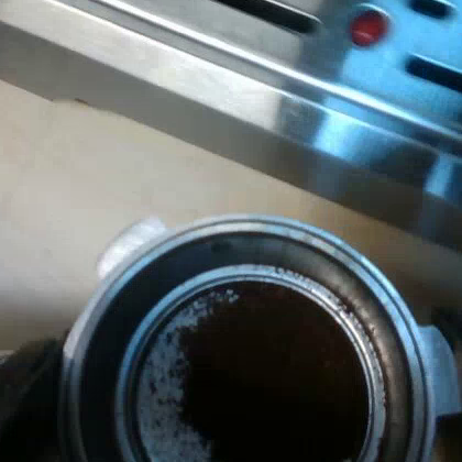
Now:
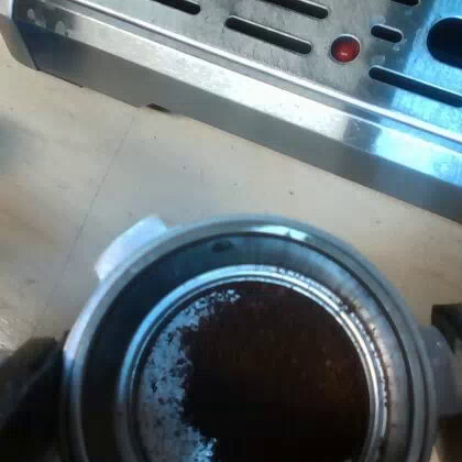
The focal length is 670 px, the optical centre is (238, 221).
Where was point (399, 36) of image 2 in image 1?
[447, 10]
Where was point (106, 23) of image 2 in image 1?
out of view
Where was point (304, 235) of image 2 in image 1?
moved
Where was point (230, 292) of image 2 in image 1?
moved
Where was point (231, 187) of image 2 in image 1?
[190, 213]
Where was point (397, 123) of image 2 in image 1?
[445, 141]
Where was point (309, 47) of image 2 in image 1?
[312, 24]
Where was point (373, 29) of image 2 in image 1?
out of view
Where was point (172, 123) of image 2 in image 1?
[104, 122]
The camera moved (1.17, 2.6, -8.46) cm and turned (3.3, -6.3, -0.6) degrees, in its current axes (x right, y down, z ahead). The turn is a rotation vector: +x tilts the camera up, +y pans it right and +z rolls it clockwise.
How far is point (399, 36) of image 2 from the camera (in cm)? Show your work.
In image 1: (447, 10)
Lens distortion: small
Without the rotation = (447, 10) rotated by (-3.3, 6.3, 0.6) degrees = (529, 47)
Parallax in x = 529 - 399 = 130 px
Pixels from centre = 529 - 238 = 291 px
Depth = (focal length * move right - pixels from centre * move ahead) / parallax = (670 * 1.17 - 291 * (-8.46)) / 130 = (783.9 - (-2461.86)) / 130 = 3245.76 / 130 = 25.0 cm
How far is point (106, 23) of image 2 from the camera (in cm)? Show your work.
In image 1: out of view, so can't triangulate
Estimated depth: about 27.9 cm
